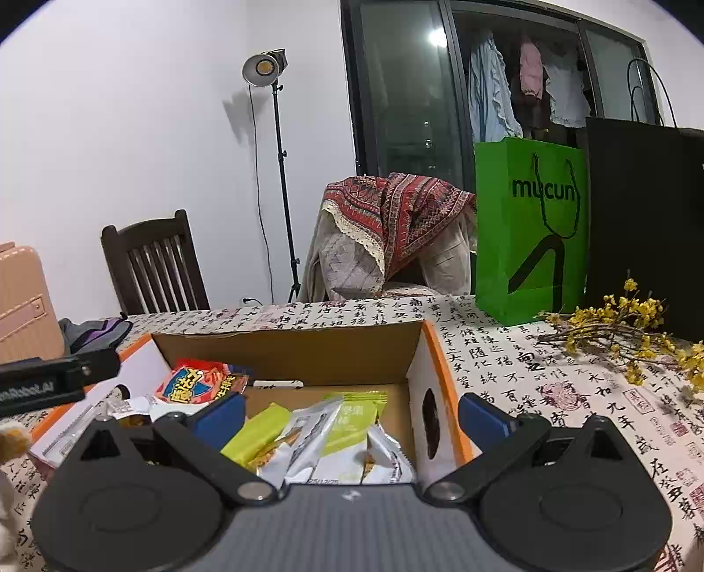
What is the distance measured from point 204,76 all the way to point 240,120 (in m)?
0.40

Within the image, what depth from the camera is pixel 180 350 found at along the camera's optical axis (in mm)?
353

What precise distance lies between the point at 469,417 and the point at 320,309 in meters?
0.48

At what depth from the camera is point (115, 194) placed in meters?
0.73

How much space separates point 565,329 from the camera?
35.7cm

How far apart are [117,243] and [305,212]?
1.10 meters

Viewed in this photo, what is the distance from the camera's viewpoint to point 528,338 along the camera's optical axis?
1.321 feet

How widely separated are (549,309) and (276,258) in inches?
60.66

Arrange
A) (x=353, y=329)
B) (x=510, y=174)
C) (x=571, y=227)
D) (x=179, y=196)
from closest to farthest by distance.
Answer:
(x=353, y=329)
(x=510, y=174)
(x=571, y=227)
(x=179, y=196)

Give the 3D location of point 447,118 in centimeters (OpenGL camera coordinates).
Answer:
(56.8, 120.0, -164.3)

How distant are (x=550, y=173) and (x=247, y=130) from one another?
1749mm

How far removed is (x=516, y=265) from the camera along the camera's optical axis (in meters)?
0.41

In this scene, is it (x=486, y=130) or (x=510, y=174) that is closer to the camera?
(x=510, y=174)

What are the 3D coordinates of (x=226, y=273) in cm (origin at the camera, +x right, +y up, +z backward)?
(-60.0, 21.4, -146.9)

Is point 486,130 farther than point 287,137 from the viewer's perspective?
Yes

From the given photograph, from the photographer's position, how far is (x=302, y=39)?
1.36 meters

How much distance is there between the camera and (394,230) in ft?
3.26

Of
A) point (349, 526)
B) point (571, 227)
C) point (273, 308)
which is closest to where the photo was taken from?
point (349, 526)

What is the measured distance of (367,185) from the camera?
1.11m

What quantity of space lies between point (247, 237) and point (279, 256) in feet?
0.70

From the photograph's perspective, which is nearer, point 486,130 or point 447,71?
point 447,71

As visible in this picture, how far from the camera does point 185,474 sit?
5.5 centimetres

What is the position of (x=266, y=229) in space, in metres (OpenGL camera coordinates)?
(-0.471, 0.486, -1.703)
